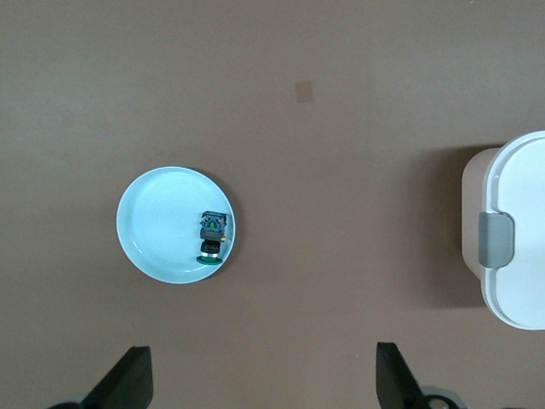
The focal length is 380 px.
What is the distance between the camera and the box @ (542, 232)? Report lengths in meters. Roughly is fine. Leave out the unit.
0.41
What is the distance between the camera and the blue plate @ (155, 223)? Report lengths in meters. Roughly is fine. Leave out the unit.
0.61
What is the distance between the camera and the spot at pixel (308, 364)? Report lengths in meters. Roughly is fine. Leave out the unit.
0.63
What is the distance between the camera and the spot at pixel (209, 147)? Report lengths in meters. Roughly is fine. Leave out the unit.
0.58
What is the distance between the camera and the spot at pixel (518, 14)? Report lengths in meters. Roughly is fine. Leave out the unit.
0.52
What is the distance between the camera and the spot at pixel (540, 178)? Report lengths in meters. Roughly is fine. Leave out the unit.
0.41
